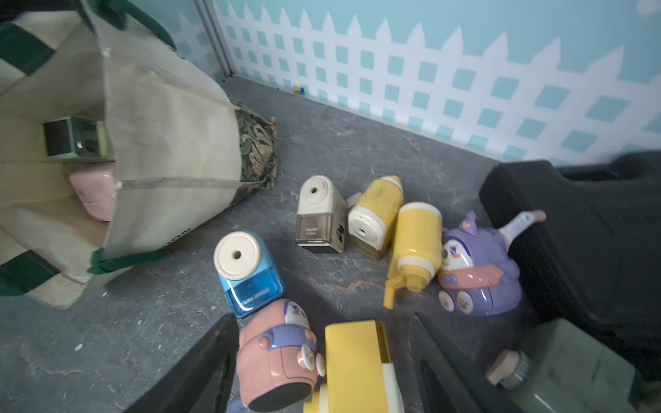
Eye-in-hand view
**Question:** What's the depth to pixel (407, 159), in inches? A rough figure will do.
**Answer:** about 16 inches

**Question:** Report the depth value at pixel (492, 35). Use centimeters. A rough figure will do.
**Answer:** about 34 centimeters

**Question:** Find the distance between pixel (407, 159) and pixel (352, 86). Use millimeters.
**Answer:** about 225 millimeters

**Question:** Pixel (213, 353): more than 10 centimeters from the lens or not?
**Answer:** no

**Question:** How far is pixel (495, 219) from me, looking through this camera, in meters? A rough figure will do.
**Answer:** about 0.31 meters

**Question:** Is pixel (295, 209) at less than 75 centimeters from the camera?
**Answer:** yes

